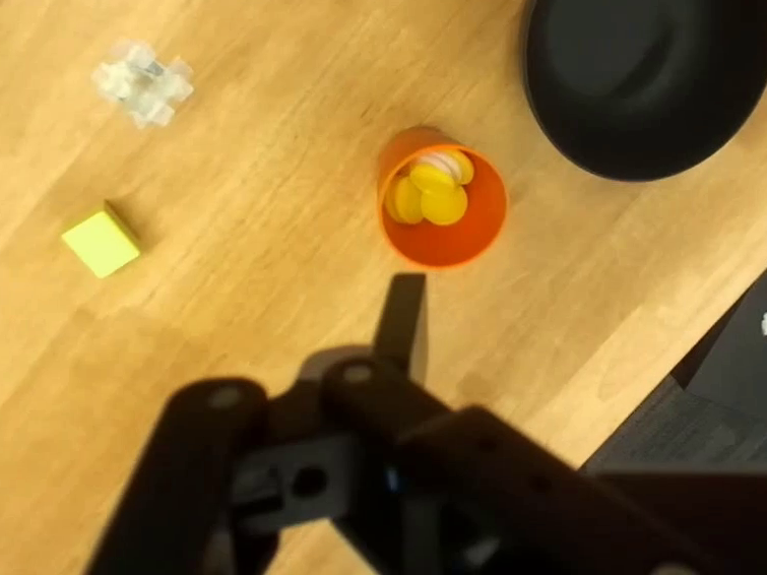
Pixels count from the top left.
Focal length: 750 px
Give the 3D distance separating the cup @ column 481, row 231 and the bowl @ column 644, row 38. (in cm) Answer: 18.1 cm
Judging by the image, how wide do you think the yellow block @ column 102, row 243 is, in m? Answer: 0.034 m
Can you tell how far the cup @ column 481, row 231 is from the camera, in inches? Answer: 18.0 in
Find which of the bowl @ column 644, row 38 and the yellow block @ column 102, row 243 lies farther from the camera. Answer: The bowl
